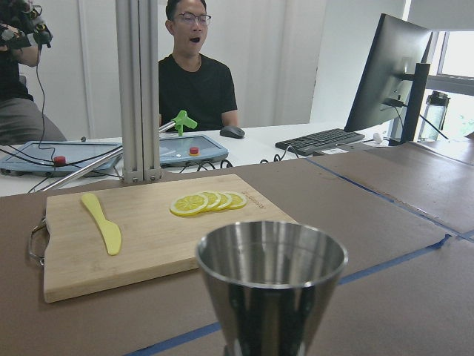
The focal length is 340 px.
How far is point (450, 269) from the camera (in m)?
0.450
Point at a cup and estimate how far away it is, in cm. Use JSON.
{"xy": [272, 272], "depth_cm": 14.1}
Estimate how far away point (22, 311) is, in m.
0.339
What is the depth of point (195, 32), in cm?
150.9
